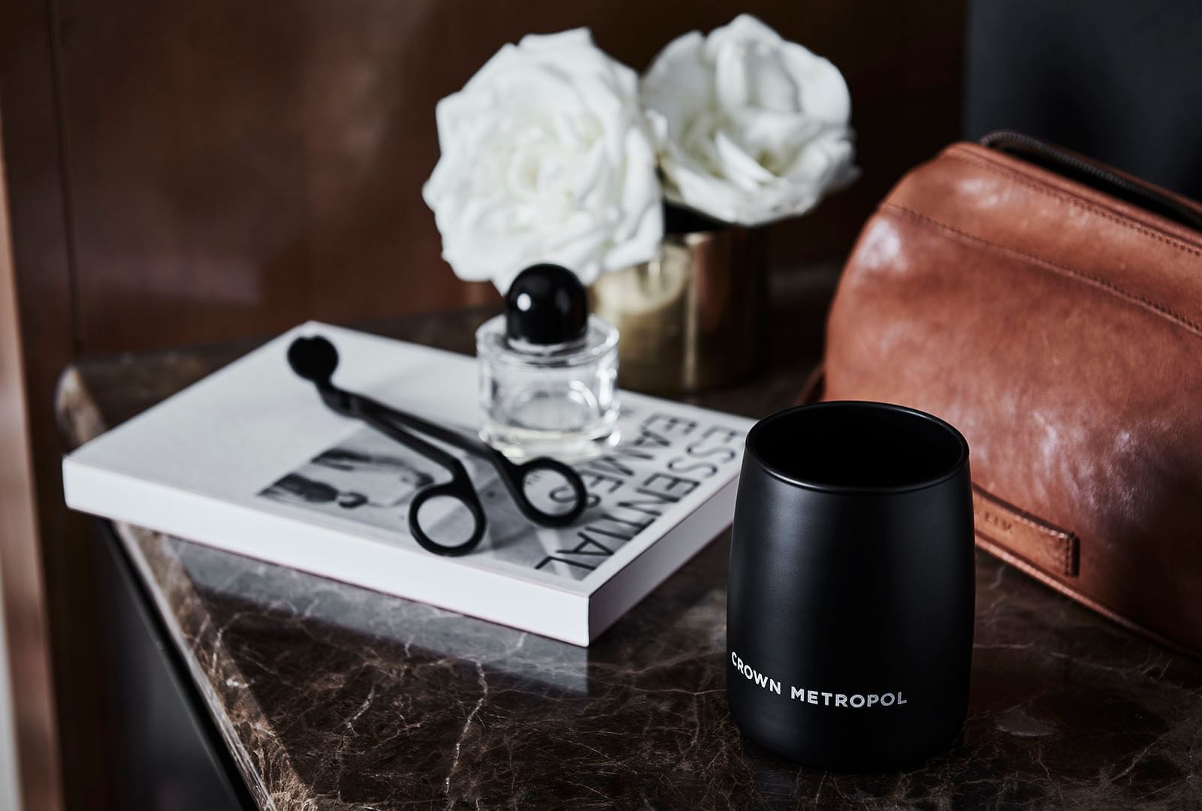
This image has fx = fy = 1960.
What's the physical length of the white hardcover book?
A: 25.8 centimetres
B: 56.6 centimetres
A
Which object, the white hardcover book or the matte black ceramic jar, has more distance to the camera?
A: the matte black ceramic jar
B: the white hardcover book
B
How big is the matte black ceramic jar along its longest side?
A: 2.2 centimetres
B: 11.6 centimetres
C: 3.8 centimetres
D: 6.7 centimetres
B
What's the matte black ceramic jar's width?
A: 14.1 centimetres
B: 25.9 centimetres
C: 7.6 centimetres
D: 4.1 centimetres
C
Quick one: depth of the white rose at (x=547, y=164)?
A: 85.0 centimetres
B: 49.7 centimetres
A
How wide is the white rose at (x=547, y=164), so I know how far to open the claw?
A: 25.0 centimetres
B: 11.8 centimetres
B
Length of the perfume bottle at (x=548, y=370)?
A: 4.0 centimetres
B: 7.9 centimetres
B
Is the gold vase at (x=690, y=312)'s width under 5 centimetres?
A: Yes
B: No
B
